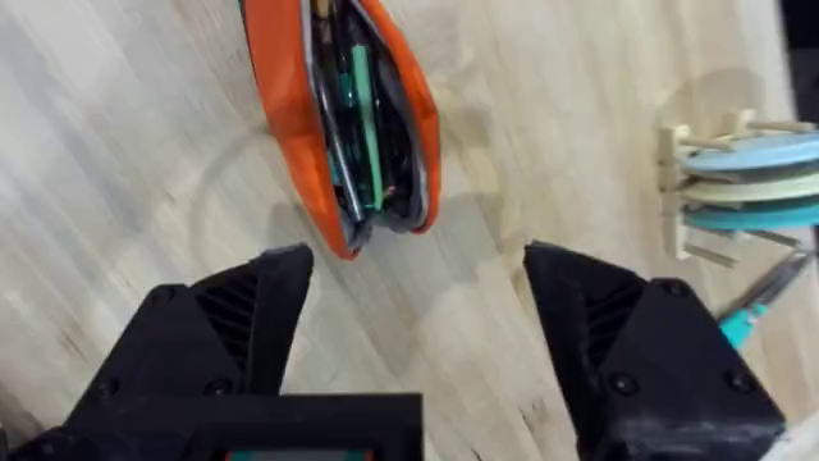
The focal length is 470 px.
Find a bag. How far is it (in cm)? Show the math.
Location: (348, 115)
Opposite edges: (275, 137), (425, 81)
Apparent span = √((425 − 275)² + (137 − 81)²) = 160 px
True span ≈ 10.4 cm
Distance from the camera = focal length × true span / apparent span = 470 × 10.4 / 160 = 30.6 cm
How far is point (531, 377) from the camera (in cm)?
46.1
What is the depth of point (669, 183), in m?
0.43
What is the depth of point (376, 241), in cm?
39.2
